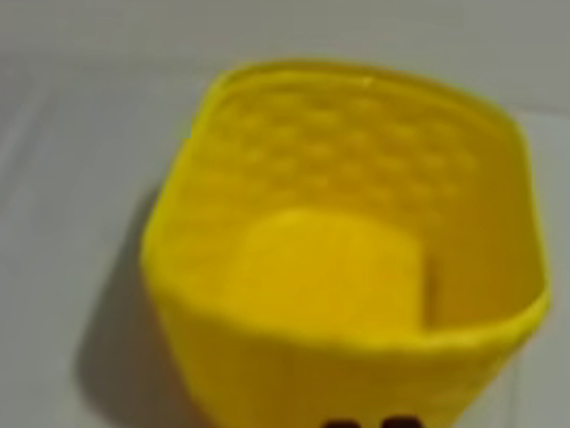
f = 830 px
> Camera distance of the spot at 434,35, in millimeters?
Roughly 687 millimeters.
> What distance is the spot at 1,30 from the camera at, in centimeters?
Roughly 70.8 centimeters.
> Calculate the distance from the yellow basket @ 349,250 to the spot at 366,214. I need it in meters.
Roughly 0.030 meters.
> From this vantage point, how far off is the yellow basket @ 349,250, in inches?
Roughly 21.7 inches.
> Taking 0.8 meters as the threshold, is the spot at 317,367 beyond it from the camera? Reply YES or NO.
NO.
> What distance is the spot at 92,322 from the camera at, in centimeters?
Roughly 48.7 centimeters.
